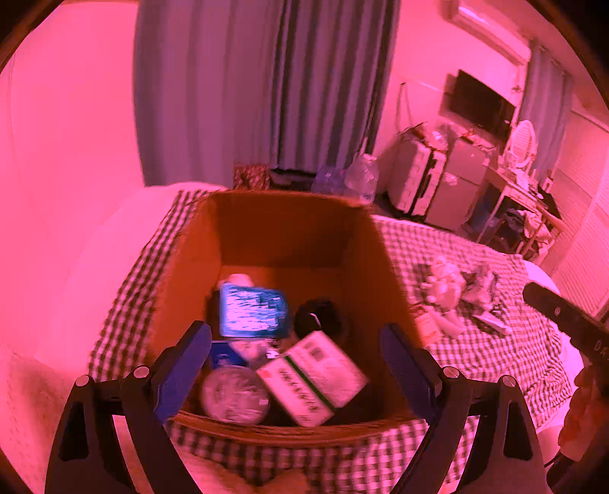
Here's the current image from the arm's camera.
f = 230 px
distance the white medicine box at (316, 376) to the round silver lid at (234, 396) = 3.2 in
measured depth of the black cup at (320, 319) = 11.3 in
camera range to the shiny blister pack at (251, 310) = 10.8 in
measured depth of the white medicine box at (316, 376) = 7.7 in
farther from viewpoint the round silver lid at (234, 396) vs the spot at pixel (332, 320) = the spot at pixel (332, 320)
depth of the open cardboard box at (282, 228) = 12.8 in
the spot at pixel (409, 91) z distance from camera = 53.5 in
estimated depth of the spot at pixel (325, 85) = 58.7 in
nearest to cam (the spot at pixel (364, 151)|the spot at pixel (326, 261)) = the spot at pixel (326, 261)
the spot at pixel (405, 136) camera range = 61.1 in
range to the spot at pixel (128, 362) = 9.6 in
